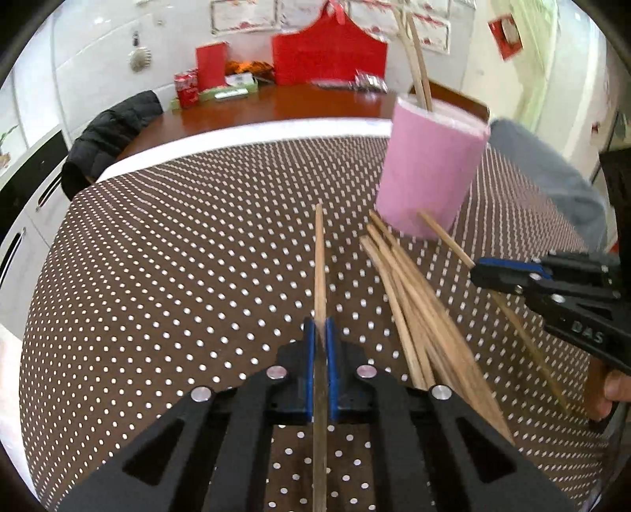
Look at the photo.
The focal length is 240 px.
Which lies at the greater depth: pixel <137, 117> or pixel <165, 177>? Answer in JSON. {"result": "pixel <137, 117>"}
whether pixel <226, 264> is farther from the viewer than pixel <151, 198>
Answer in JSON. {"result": false}
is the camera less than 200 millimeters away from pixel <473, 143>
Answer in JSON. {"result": true}
